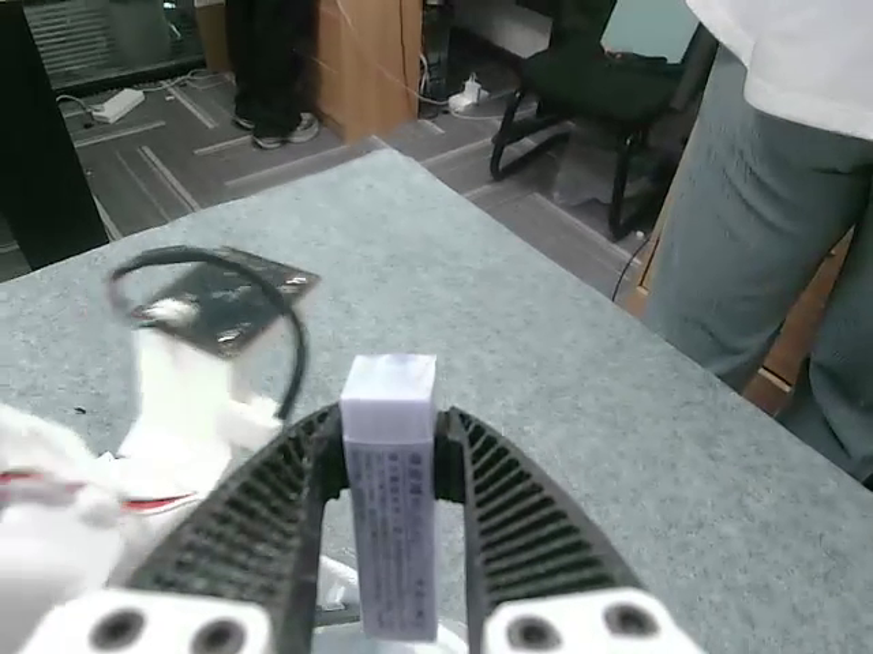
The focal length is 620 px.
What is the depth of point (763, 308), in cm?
65.8
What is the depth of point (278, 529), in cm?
9.3
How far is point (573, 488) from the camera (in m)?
0.438
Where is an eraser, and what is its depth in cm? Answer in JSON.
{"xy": [388, 533], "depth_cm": 13.1}
